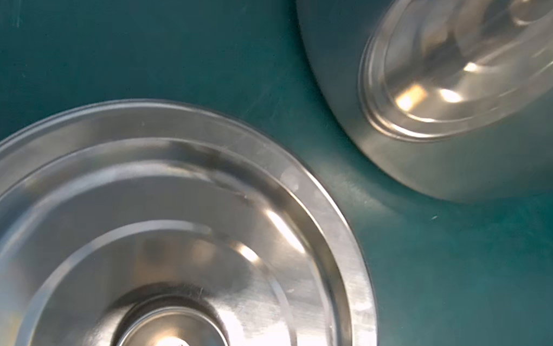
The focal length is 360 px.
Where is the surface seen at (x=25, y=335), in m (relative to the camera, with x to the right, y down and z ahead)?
(-0.124, 0.075, 0.168)

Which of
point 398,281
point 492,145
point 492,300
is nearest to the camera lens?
point 492,145

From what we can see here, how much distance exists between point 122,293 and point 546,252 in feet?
1.02

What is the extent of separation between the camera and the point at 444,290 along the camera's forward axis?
257mm

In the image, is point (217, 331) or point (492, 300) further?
point (492, 300)

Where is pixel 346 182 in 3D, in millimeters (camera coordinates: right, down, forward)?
(45, 7, 240)

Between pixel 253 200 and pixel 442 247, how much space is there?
144 mm

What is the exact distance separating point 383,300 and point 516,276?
117 millimetres

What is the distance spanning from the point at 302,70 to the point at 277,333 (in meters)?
0.15

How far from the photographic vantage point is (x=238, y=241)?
0.20 metres

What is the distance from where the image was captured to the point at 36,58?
194mm

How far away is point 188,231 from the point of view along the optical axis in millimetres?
198

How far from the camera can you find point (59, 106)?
194 millimetres

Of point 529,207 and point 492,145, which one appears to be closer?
point 492,145

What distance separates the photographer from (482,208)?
27.3 cm

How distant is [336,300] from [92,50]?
0.643 feet

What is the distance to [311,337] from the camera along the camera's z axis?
0.707 feet

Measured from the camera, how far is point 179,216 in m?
0.20

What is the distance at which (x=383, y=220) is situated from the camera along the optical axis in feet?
0.81

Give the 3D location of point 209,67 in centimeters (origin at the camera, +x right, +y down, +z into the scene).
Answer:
(-4.1, -5.7, 22.2)

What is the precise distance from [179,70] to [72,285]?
125mm

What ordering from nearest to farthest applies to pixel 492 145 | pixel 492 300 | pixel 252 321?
1. pixel 492 145
2. pixel 252 321
3. pixel 492 300

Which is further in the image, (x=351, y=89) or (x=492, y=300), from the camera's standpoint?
(x=492, y=300)
